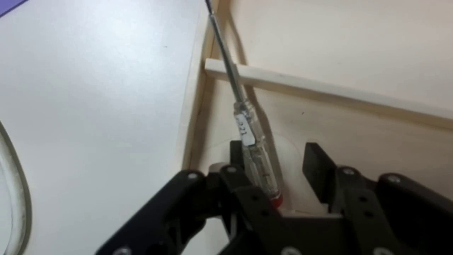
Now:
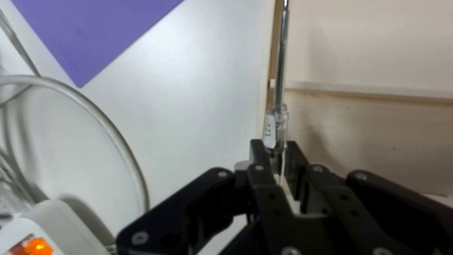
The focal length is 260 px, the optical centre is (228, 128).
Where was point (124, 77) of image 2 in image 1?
[10, 43]
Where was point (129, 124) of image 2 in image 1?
[13, 108]
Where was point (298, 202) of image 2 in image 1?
on the gripper
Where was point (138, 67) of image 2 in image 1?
[32, 31]
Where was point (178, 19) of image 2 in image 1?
out of view
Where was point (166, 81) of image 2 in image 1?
[70, 56]
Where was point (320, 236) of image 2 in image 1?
on the gripper
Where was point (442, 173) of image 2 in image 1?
hidden
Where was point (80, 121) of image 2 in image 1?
out of view
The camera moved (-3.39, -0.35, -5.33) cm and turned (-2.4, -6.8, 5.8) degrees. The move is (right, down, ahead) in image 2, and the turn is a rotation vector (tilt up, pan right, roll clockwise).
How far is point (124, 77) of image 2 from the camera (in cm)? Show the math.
Same point in image 1: (10, 43)
Lens distortion: small
With the camera's turn undone = (10, 43) rotated by (2.4, 6.8, -5.8) degrees = (49, 58)
Disparity in x = 49 - 124 = -75 px
Pixels from centre = 49 - 228 = -179 px
Depth = (focal length * move right - pixels from centre * move ahead) / disparity = (260 * (-3.39) - (-179) * (-5.33)) / (-75) = (-881.4 - 954.07) / (-75) = -1835.47 / (-75) = 24.5 cm
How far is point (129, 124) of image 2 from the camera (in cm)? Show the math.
Same point in image 1: (13, 108)
Lens distortion: small
With the camera's turn undone = (13, 108) rotated by (2.4, 6.8, -5.8) degrees = (59, 118)
Disparity in x = 59 - 129 = -70 px
Pixels from centre = 59 - 228 = -169 px
Depth = (focal length * move right - pixels from centre * move ahead) / disparity = (260 * (-3.39) - (-169) * (-5.33)) / (-70) = (-881.4 - 900.77) / (-70) = -1782.17 / (-70) = 25.5 cm
